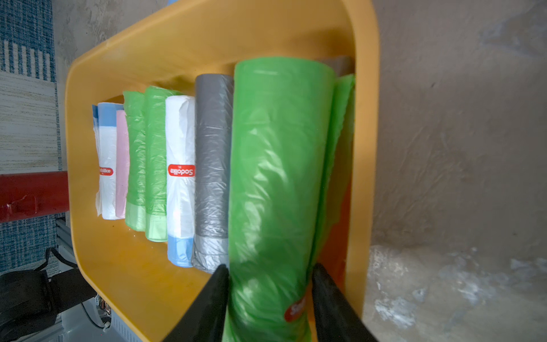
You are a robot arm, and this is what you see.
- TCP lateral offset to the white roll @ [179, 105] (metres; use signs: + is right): -0.081
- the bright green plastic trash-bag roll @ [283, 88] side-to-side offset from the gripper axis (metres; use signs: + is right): 0.005
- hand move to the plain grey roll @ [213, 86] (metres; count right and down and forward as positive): [-0.045, -0.076, 0.098]
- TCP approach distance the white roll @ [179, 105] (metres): 0.112
